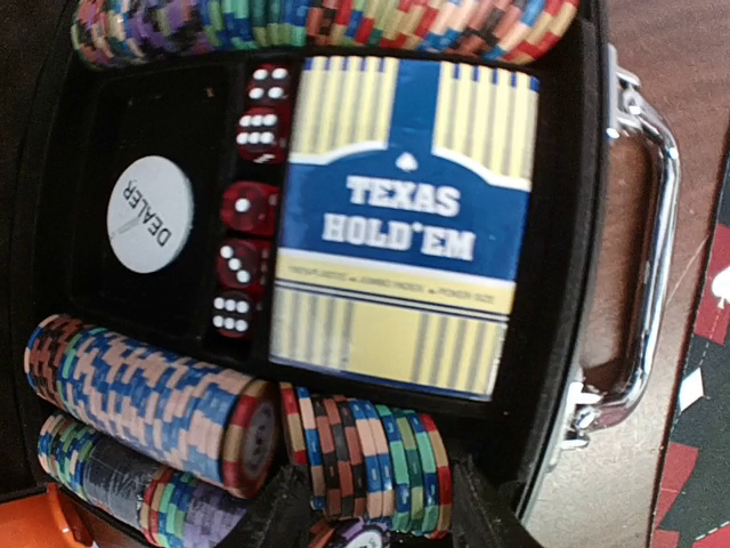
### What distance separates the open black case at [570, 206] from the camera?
~85 mm.

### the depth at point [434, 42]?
~93 mm.

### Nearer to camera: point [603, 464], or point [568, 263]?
Point [568, 263].

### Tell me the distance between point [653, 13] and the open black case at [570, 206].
~115 mm.

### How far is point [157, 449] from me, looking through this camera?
~98 mm.

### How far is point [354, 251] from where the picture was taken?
~102 mm.

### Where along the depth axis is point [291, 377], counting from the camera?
~110 mm.

